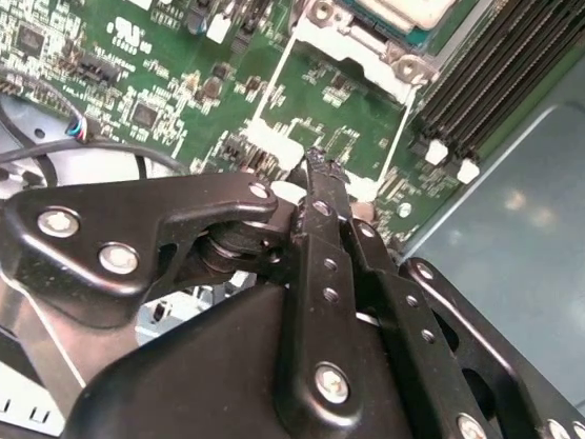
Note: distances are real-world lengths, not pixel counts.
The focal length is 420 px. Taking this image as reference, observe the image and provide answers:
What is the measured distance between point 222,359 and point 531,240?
158 millimetres

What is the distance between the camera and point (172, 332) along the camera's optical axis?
0.067 m

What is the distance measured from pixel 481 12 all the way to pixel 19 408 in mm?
287

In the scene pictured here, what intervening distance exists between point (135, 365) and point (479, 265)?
176 mm

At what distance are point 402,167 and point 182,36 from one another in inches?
5.01

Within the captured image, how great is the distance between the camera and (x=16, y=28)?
18.1cm

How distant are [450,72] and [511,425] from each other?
0.509ft

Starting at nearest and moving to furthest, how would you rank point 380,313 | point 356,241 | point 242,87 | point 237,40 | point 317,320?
1. point 317,320
2. point 380,313
3. point 356,241
4. point 237,40
5. point 242,87

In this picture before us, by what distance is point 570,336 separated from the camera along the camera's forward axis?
0.144 m

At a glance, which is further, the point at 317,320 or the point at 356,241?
the point at 356,241

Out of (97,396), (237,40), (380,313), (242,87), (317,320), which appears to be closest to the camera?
(97,396)

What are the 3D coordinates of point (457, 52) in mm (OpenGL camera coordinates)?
(75, 76, -187)

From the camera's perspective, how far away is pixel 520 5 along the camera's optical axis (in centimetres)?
17.5

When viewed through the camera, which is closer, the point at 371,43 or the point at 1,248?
the point at 1,248

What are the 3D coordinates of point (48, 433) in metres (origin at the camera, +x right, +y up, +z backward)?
(-0.127, -0.112, -0.219)

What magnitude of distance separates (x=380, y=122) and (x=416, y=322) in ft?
0.457

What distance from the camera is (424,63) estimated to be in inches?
7.34

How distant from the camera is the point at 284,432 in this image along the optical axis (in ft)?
0.194

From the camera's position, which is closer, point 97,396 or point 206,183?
point 97,396

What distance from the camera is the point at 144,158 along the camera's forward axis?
0.749ft

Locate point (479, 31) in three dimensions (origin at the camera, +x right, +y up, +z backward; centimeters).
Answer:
(8.3, 8.3, -18.1)

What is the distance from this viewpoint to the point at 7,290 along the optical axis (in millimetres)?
65

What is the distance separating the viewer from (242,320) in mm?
74
